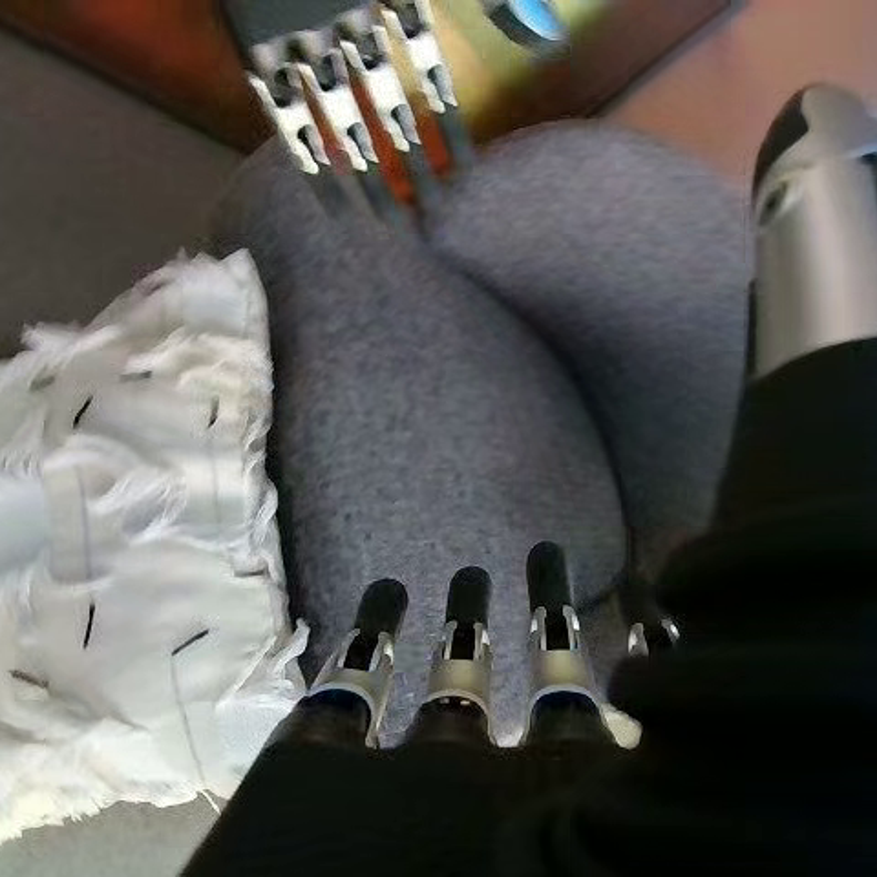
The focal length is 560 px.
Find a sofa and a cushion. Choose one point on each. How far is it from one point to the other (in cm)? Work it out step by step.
Sofa: pixel (422, 421), depth: about 54.9 cm
Cushion: pixel (94, 494), depth: about 37.7 cm
Offset in the image plane: about 20.1 cm
Depth offset = 54.9 - 37.7 = 17.2 cm
Straight-line distance = sqrt(offset in the image plane^2 + depth offset^2) = sqrt(20.1^2 + 17.2^2) = 26.5 cm
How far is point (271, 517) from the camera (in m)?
0.443
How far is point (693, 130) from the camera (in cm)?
125.7
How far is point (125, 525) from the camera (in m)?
0.377
